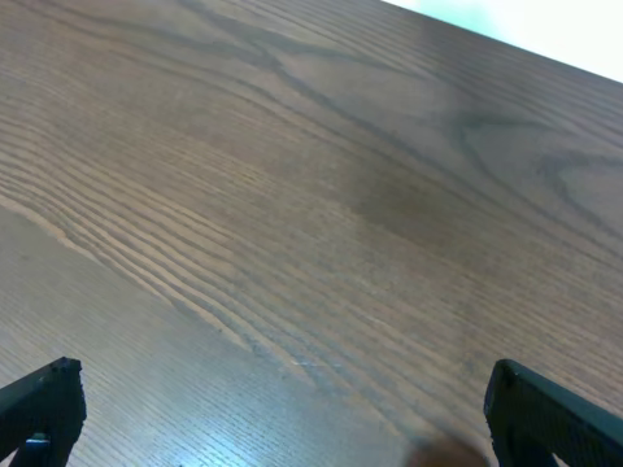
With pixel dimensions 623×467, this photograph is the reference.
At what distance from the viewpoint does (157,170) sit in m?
0.387

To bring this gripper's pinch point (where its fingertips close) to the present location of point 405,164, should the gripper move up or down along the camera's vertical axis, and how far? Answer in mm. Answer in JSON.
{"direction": "up", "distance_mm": 95}

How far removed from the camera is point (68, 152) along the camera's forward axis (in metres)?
0.396

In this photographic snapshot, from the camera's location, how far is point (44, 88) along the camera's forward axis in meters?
0.416

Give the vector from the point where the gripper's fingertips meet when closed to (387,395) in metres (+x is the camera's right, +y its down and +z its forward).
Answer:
(0.067, 0.091, 0.236)

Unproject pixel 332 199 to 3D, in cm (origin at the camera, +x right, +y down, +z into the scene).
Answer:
(1.8, -3.0, 37.3)

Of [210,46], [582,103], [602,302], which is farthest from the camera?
[210,46]

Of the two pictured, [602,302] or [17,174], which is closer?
[602,302]

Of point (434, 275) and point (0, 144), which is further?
point (0, 144)

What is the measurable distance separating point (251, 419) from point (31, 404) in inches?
11.03

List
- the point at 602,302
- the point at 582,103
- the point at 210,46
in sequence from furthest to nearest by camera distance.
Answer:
the point at 210,46 > the point at 582,103 > the point at 602,302

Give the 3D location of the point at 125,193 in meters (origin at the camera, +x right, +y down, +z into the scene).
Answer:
(-0.175, -0.037, 0.382)

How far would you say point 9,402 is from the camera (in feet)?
0.226

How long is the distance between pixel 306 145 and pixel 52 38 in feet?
1.012

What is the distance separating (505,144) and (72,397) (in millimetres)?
382

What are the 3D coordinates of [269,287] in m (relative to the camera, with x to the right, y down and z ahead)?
(-0.036, 0.045, 0.355)

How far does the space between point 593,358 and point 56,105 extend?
53.1 cm

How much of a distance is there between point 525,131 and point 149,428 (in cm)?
40.5

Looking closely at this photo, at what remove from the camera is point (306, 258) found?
1.182 ft

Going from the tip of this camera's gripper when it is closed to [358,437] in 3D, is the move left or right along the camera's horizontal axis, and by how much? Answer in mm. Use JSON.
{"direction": "right", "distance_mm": 44}

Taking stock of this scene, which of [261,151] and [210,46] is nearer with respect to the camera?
[261,151]

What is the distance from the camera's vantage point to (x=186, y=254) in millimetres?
365

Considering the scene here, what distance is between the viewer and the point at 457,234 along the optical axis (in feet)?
1.185

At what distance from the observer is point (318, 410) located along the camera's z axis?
0.330 m

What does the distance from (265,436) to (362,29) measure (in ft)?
1.245

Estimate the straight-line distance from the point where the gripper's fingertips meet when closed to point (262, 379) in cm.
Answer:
25.8

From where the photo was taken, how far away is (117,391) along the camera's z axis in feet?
1.109
